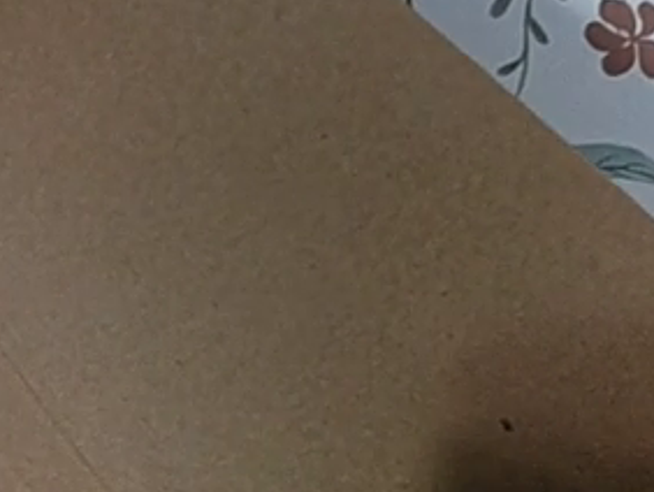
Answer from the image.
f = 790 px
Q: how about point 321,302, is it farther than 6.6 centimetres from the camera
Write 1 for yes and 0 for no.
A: 1
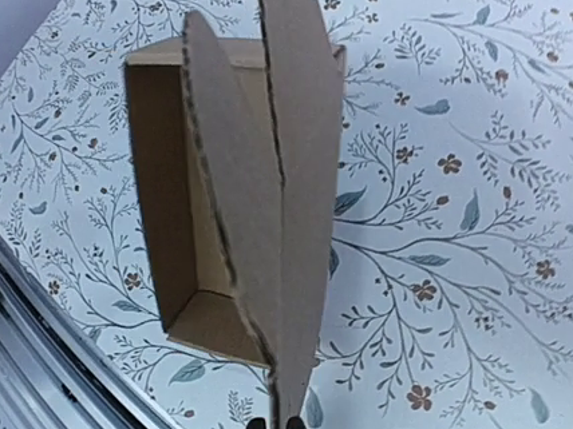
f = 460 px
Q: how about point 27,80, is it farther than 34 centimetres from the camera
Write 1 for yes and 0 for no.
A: 1
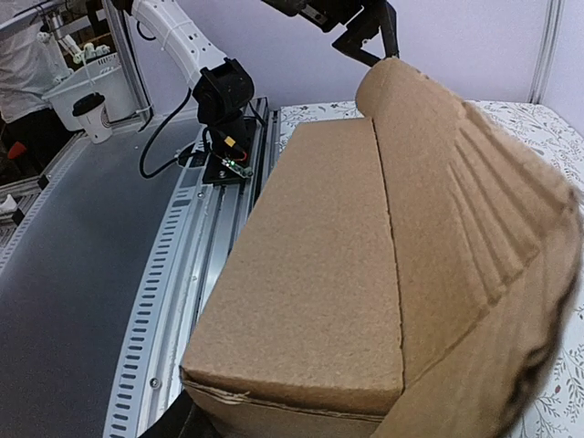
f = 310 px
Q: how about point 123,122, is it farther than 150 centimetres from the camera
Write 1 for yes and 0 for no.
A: 0
